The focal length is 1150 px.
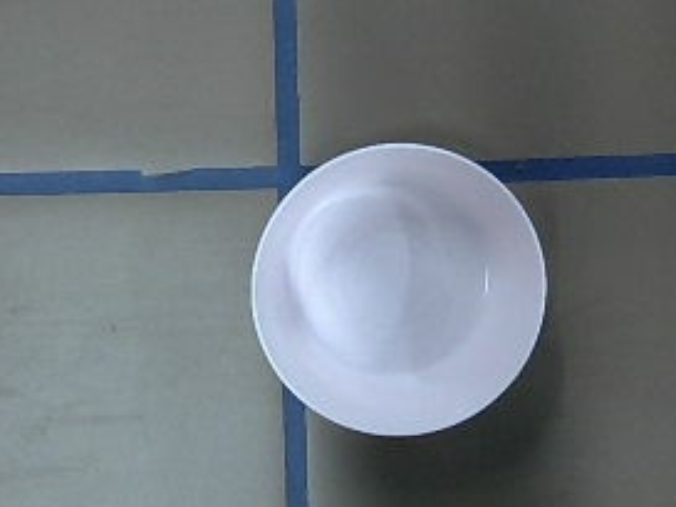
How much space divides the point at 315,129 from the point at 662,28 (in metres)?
0.157

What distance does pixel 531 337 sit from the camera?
47.1 cm

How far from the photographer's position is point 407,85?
0.498 m

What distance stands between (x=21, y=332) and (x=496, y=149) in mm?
224

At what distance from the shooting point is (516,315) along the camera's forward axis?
1.583ft

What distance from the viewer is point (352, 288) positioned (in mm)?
506

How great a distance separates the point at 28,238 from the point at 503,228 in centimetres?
20.6

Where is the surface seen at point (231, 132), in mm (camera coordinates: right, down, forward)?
(-46, -53, 499)

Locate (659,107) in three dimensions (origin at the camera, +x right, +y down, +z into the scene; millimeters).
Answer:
(141, -64, 501)

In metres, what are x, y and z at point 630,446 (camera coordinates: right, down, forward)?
(0.132, 0.087, 0.517)

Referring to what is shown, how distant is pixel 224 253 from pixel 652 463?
0.707 feet

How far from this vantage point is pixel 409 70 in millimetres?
498

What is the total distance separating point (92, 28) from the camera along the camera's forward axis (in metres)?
0.493

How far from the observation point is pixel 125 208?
0.501 meters

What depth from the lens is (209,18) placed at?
0.494 m

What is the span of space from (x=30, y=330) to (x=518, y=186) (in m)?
0.224

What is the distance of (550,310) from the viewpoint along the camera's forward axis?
50.9cm

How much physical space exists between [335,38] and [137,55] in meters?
0.086
